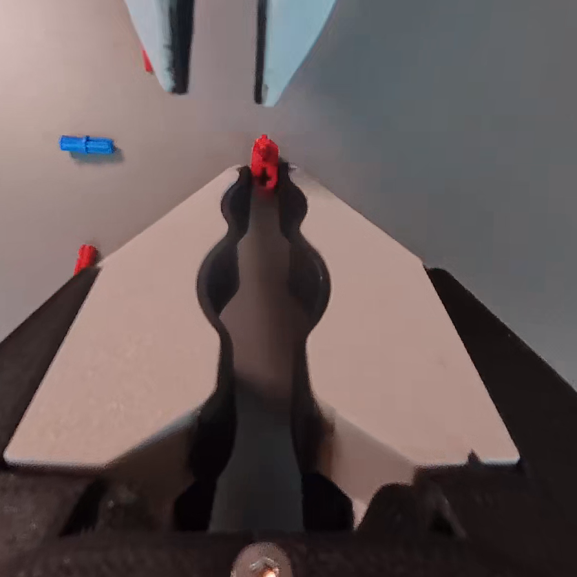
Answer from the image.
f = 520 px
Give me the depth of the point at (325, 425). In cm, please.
Somewhere near 7 cm.
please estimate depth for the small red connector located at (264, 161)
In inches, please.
Depth: 6 in.
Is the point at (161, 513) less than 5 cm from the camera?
no
